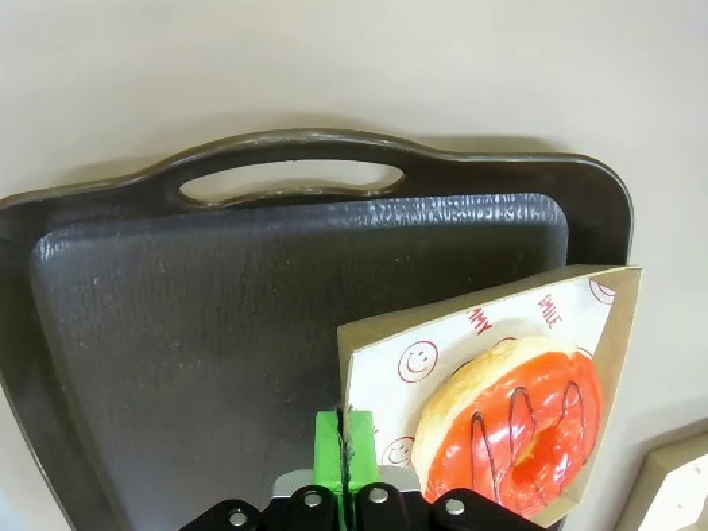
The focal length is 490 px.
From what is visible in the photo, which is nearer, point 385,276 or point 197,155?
point 197,155

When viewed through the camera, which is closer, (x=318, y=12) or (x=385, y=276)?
(x=318, y=12)

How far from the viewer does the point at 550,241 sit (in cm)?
22.0

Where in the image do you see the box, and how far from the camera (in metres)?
(604,348), 0.198 metres

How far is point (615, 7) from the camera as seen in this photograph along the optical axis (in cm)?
19.2

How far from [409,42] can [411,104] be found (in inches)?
1.05

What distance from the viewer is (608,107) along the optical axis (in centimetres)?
20.7

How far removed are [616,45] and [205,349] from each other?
0.245m

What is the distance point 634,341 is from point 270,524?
0.247 m

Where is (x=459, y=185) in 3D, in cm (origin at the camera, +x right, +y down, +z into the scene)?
(4.4, -3.4, 20.2)

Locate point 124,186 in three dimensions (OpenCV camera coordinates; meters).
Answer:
(-0.086, -0.030, 0.168)

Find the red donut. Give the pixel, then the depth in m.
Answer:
(518, 426), 0.166 m

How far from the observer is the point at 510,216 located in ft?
0.703

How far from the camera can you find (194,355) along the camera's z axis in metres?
0.215

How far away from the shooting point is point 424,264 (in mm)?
216

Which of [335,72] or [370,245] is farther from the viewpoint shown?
[370,245]

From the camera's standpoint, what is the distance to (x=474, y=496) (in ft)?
0.311

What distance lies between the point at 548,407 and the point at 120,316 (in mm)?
185

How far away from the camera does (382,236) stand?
210mm
